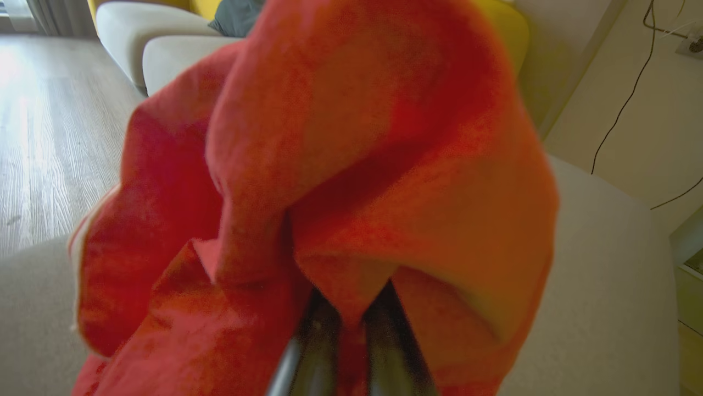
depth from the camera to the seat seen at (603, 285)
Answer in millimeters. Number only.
302
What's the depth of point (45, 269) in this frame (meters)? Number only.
0.225
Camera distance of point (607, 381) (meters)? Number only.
0.210
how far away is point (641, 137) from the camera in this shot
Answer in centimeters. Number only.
89.6
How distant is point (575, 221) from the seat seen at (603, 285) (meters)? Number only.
0.135
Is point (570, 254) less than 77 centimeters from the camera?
Yes
